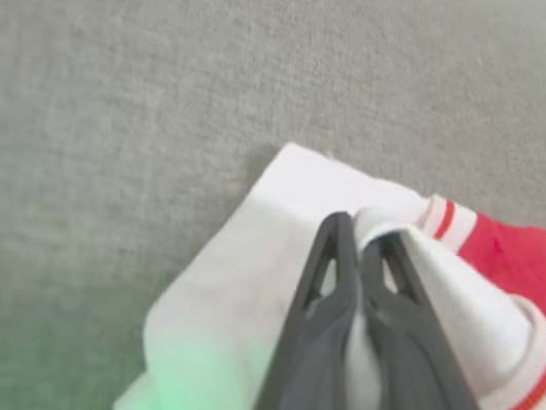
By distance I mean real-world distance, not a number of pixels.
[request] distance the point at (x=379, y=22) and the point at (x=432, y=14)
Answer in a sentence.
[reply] From the point at (x=379, y=22) to the point at (x=432, y=14) it is 0.041 m.
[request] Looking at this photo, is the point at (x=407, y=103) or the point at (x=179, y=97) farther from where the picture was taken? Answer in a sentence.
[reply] From the camera's viewpoint, the farther of the point at (x=407, y=103) and the point at (x=179, y=97) is the point at (x=407, y=103).
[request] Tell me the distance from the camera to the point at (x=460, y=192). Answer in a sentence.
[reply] The estimated depth of the point at (x=460, y=192) from the camera is 0.185 m.
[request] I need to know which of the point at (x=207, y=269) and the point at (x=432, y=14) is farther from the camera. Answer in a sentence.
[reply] Seen from the camera, of the point at (x=207, y=269) and the point at (x=432, y=14) the further one is the point at (x=432, y=14).
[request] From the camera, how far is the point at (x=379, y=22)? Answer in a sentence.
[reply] In camera coordinates, the point at (x=379, y=22) has a depth of 0.201 m.
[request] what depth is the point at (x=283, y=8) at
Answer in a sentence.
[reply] The z-distance from the camera to the point at (x=283, y=8) is 0.178 m.
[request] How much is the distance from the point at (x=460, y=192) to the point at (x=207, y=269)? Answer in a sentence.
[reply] A string stretched from the point at (x=460, y=192) to the point at (x=207, y=269) would measure 0.106 m.
